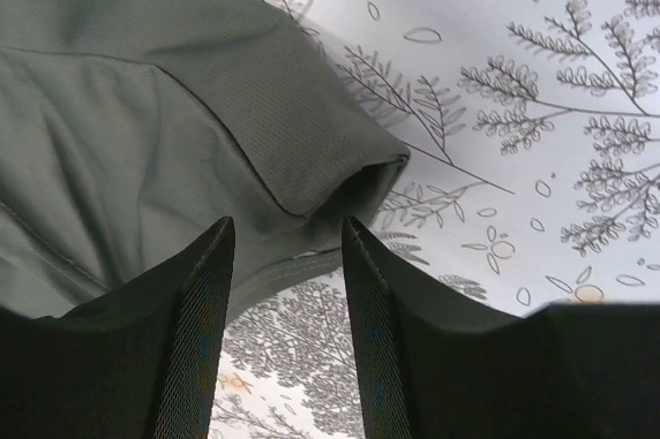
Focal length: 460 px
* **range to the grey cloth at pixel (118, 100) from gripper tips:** 90mm.
